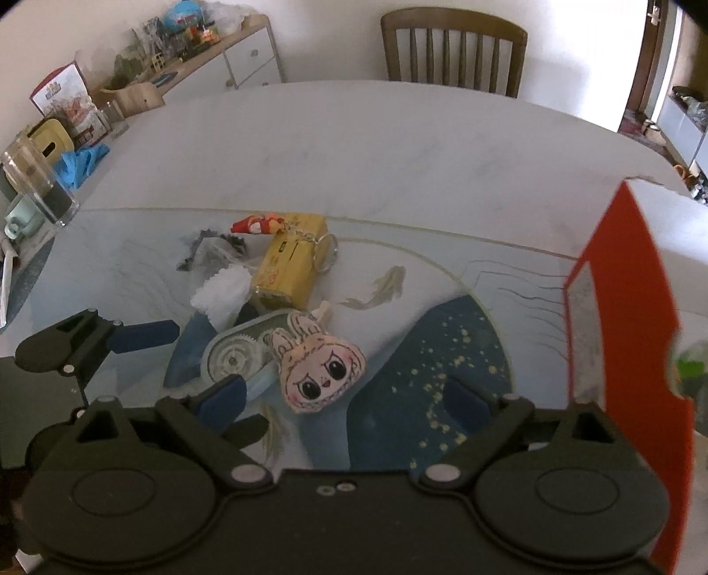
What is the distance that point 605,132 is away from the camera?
0.311 m

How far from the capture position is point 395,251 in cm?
24.8

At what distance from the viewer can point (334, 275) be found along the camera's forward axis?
0.245m

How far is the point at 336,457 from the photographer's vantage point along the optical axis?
179 millimetres

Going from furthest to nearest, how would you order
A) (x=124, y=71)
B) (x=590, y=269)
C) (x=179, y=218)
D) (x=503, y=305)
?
(x=124, y=71), (x=179, y=218), (x=503, y=305), (x=590, y=269)

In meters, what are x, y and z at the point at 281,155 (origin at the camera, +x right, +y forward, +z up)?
(-0.073, 0.338, 0.163)

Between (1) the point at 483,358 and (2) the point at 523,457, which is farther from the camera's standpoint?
(1) the point at 483,358

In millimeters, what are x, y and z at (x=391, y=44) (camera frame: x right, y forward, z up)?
(141, 789, 801)

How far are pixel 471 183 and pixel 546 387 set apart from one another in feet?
0.633

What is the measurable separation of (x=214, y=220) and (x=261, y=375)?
0.180 metres

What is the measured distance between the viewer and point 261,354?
20.3 centimetres

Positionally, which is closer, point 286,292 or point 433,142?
point 286,292

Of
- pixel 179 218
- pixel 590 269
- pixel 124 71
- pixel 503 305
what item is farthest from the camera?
pixel 124 71

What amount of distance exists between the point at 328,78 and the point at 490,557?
1293 millimetres

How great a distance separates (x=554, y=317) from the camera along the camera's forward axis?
0.201 metres

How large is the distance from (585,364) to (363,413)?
140 mm

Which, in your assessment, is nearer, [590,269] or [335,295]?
[590,269]

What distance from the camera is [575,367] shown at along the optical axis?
17.1 cm

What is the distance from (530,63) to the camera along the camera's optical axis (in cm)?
72.9

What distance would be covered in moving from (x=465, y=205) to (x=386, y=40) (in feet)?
2.911

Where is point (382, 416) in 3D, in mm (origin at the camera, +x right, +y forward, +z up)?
(22, 188, -68)

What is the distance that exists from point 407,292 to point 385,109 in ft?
0.895

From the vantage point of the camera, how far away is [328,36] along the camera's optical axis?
0.853 meters
